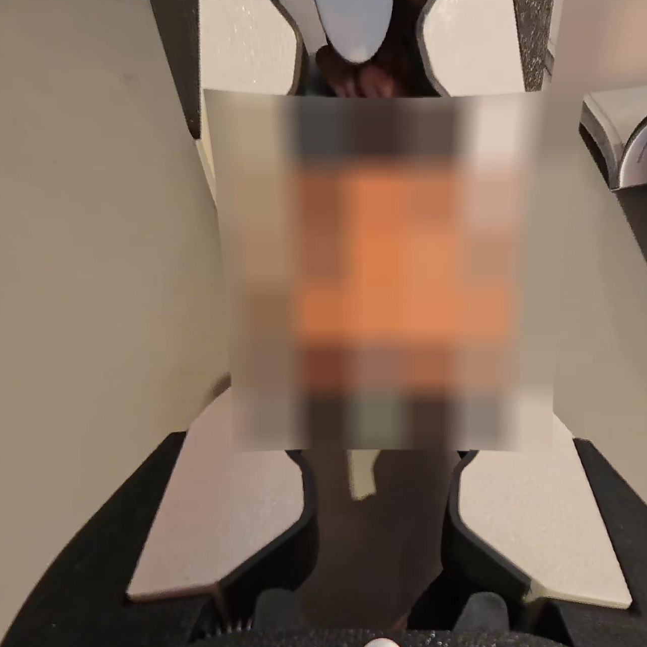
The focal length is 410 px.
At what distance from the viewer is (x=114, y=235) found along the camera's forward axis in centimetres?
18.0

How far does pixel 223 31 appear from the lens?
5.12 inches

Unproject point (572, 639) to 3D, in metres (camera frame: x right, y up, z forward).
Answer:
(0.035, -0.044, 0.045)

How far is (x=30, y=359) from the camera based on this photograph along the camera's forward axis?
0.157 m

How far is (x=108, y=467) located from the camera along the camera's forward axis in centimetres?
14.1

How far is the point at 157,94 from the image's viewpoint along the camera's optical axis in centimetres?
21.2

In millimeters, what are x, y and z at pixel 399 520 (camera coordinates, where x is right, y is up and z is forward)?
(28, -71, 132)

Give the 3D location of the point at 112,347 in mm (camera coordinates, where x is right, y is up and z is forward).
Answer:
(-73, -12, 159)

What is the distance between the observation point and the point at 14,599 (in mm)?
124

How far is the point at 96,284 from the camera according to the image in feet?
0.558

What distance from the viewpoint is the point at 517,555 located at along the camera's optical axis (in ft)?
0.189

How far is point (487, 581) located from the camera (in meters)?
0.059

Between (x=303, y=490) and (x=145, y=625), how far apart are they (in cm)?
3.1
